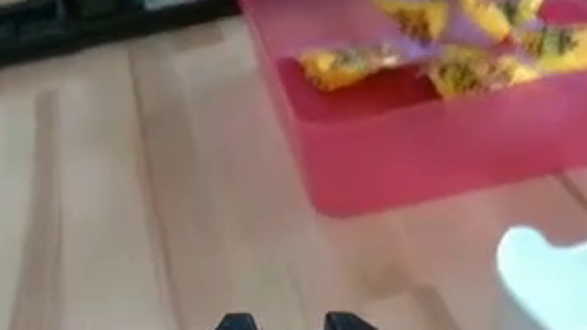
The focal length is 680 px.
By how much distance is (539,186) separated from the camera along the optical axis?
1.219ft

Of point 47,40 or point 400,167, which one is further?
point 47,40

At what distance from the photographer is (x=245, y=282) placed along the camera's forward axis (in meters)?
0.333

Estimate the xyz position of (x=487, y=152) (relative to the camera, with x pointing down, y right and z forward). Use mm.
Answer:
(-6, 96, 352)

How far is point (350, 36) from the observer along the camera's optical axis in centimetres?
49.7

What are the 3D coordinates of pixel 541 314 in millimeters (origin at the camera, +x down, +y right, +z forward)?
(45, 75, 209)

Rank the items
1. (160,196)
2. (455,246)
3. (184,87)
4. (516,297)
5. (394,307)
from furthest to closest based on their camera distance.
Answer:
(184,87)
(160,196)
(455,246)
(394,307)
(516,297)

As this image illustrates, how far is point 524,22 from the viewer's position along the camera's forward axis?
43.2cm

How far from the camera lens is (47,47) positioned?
1.685 ft

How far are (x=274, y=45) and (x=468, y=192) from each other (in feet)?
0.595

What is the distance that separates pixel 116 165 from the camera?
41.3 cm

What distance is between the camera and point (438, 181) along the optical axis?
0.358m

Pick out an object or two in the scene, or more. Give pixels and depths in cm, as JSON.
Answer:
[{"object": "packet", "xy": [421, 3], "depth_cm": 35.2}]

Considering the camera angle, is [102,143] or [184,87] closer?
[102,143]

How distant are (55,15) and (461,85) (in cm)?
32.1

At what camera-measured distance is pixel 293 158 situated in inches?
15.88

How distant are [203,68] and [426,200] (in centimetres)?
20.2

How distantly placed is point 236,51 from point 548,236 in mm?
260
